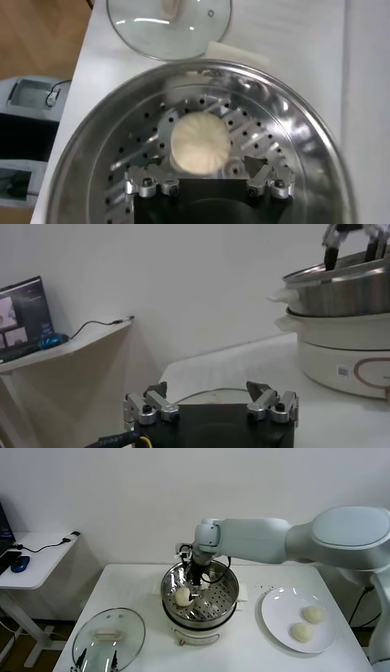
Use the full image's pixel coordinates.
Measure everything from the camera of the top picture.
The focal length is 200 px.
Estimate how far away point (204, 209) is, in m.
0.131
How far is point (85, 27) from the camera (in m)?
1.204
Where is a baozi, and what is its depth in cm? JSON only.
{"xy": [200, 143], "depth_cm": 22.4}
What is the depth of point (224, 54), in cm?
24.1
